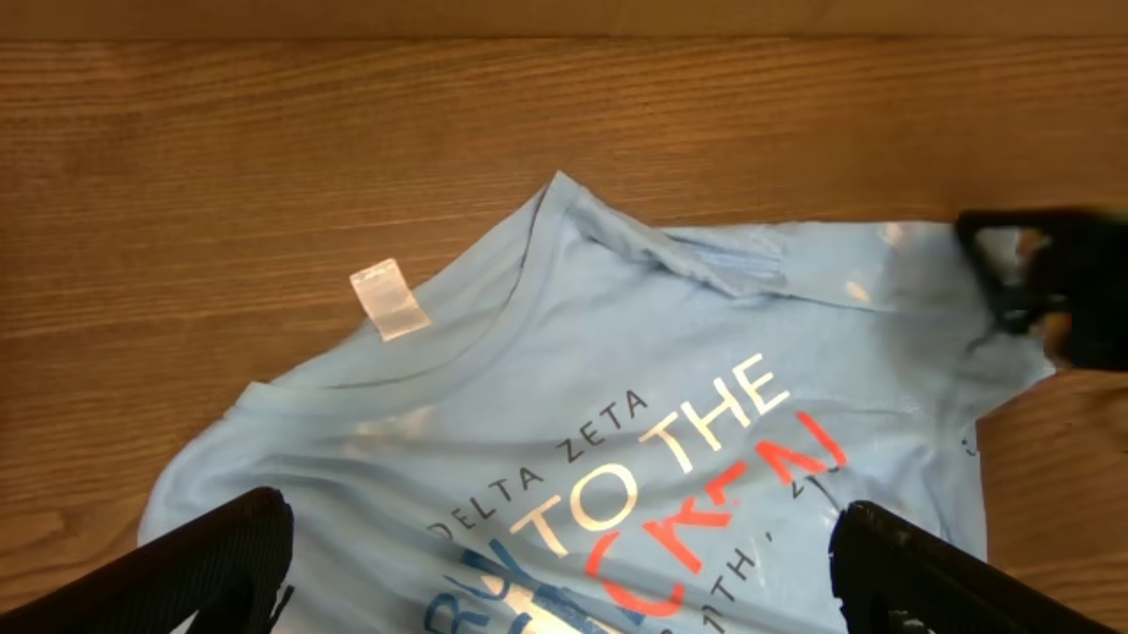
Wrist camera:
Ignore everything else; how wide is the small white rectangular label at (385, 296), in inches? 1.1 inches
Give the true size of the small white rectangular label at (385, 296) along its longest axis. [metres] 0.044 metres
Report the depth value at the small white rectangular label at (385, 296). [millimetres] 321 millimetres
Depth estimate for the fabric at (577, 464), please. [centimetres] 31.9 centimetres
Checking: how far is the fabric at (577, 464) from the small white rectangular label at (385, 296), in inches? 5.6 inches
